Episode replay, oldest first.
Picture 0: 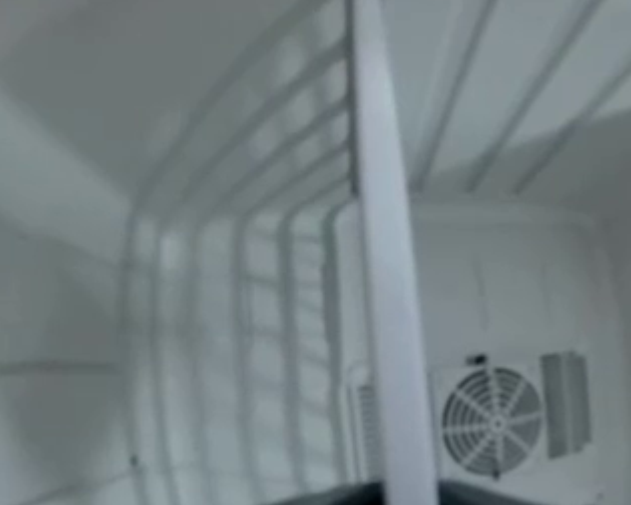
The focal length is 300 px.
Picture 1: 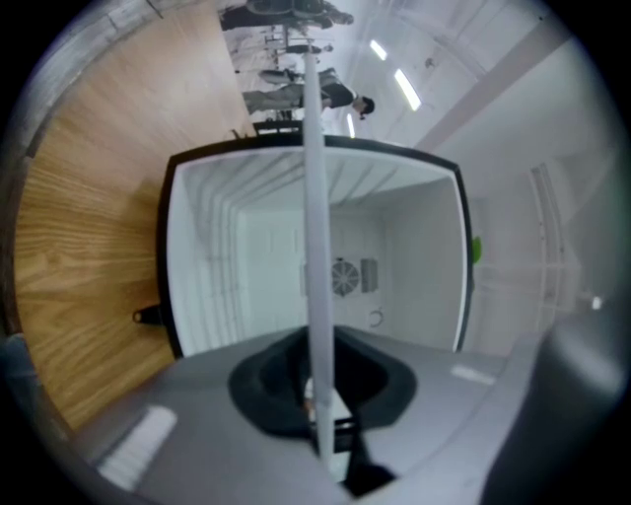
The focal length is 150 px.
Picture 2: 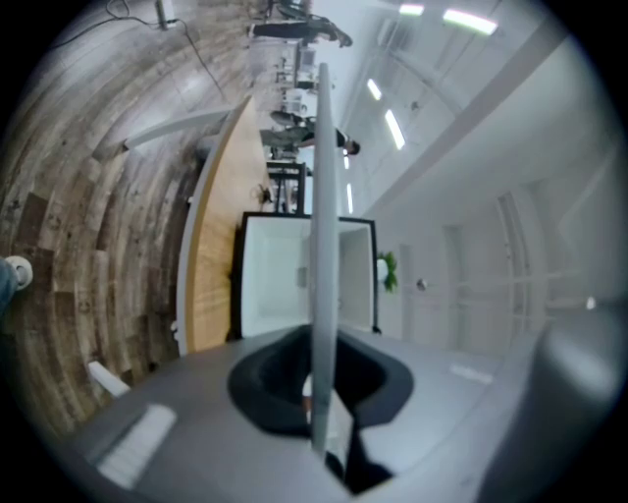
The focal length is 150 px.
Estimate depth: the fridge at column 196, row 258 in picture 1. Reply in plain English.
Close to 17.9 cm.

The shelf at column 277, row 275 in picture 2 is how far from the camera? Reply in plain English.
Estimated at 61.9 cm.

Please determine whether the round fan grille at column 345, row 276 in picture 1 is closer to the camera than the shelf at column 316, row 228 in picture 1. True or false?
false

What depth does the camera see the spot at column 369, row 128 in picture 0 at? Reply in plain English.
That's 8.7 cm.

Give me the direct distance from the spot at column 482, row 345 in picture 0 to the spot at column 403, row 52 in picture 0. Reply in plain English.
Around 18.3 cm.

